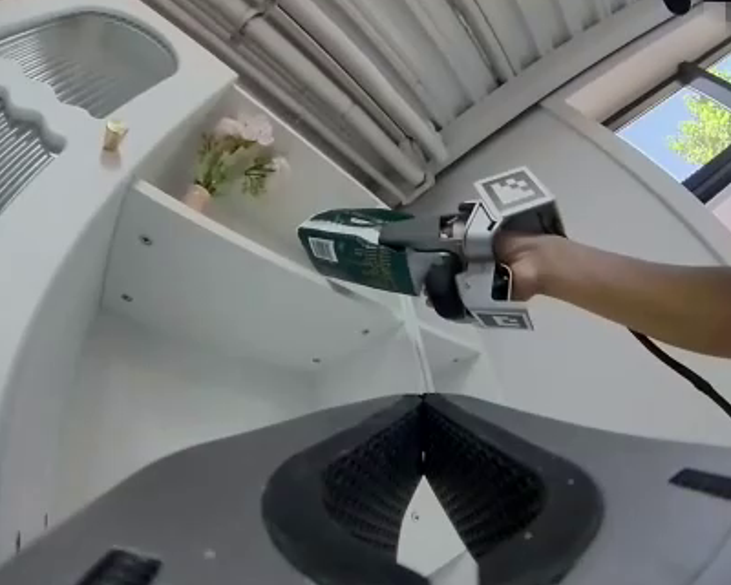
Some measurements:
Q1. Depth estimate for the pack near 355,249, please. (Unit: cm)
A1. Somewhere near 32.5cm.

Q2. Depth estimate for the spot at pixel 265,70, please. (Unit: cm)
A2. Somewhere near 87.1cm.

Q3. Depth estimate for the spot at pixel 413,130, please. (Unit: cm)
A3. Somewhere near 107.4cm.

